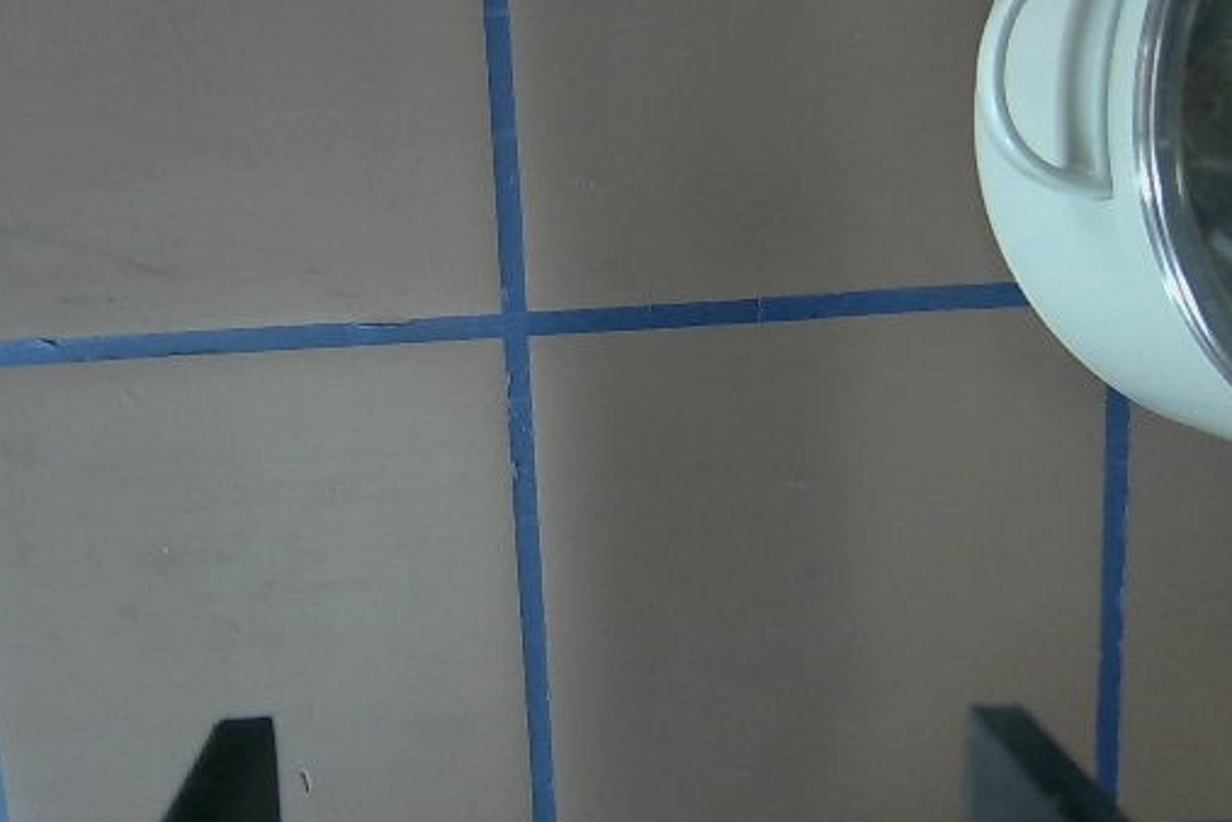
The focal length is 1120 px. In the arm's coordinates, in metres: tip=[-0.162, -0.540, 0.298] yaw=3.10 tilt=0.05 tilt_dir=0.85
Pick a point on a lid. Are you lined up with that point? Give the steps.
Lid: pixel (1216, 64)
Spot straight below the gripper: (580, 369)
Offset right in the picture ~ 0.224 m
Offset up in the picture ~ 0.114 m
Picture right, in the arm's axes = (cos(yaw), sin(yaw)) = (cos(3.10), sin(3.10)) = (-0.999, 0.042)
Picture up, in the arm's axes = (-sin(yaw), cos(yaw)) = (-0.042, -0.999)
Move = offset right * picture right + offset up * picture up = 0.224 * (-0.999, 0.042) + 0.114 * (-0.042, -0.999) = (-0.229, -0.104) m
Target = tip + move = (-0.162, -0.540) + (-0.229, -0.104) = (-0.391, -0.644) m
Length of the move = sqrt((-0.229)**2 + (-0.104)**2) = 0.252 m
Lined up (within 0.02 m)? 0.252 >= 0.02, so no
